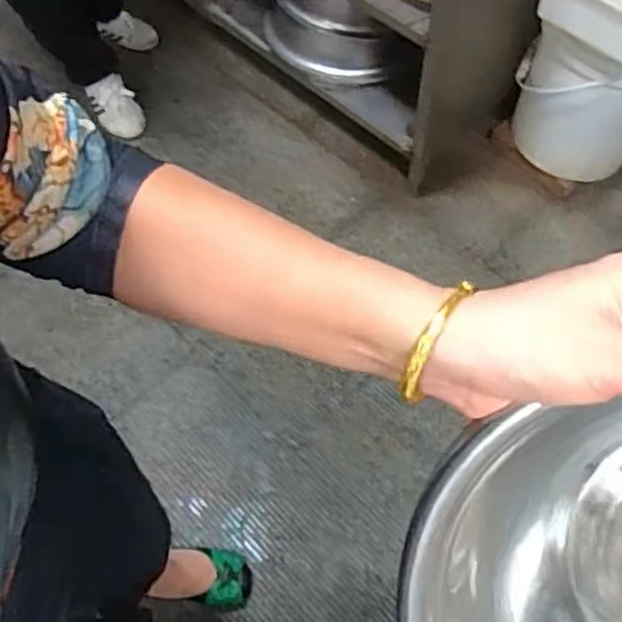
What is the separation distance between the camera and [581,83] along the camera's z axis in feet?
4.494

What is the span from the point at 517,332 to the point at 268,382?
1.215 meters

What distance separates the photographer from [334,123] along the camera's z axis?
1811 mm

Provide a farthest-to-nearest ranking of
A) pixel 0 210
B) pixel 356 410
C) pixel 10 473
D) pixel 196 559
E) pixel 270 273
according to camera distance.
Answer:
pixel 356 410, pixel 196 559, pixel 270 273, pixel 0 210, pixel 10 473

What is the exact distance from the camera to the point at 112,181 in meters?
0.348

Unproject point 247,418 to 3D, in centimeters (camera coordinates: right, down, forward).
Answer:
(-12.5, 21.0, 144.2)

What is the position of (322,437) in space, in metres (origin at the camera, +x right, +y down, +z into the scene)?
(0.023, 0.242, 1.415)

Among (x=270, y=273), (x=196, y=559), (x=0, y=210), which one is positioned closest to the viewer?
(x=0, y=210)

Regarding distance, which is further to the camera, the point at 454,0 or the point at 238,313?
the point at 454,0

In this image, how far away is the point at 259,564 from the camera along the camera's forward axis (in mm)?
1316

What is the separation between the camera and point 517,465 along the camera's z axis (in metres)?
0.412

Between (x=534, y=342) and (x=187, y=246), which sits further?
(x=187, y=246)

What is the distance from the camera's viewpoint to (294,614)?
4.224ft

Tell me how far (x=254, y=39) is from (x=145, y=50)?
403 millimetres

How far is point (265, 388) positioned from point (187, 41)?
105.3 cm

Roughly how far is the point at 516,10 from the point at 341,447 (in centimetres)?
98.9

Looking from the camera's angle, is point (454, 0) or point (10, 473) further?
point (454, 0)

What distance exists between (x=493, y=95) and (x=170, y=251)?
1.438m

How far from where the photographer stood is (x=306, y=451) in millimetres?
1409

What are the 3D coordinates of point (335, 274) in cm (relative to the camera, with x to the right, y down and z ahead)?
(1.1, -1.7, 31.6)

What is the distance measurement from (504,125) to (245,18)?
717 millimetres

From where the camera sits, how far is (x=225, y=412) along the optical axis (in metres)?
1.448

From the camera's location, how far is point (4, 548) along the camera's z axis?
0.260m
